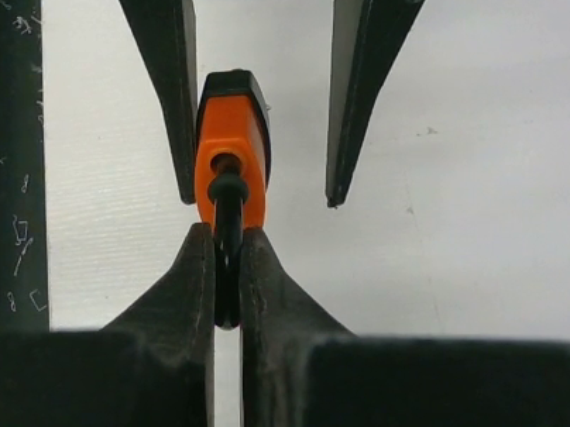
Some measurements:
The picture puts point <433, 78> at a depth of 15.9 inches.
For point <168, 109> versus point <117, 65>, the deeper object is point <117, 65>.
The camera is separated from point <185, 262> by 4.4 inches.
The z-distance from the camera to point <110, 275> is 13.4 inches.
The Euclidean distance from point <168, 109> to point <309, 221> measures 8.3 inches.
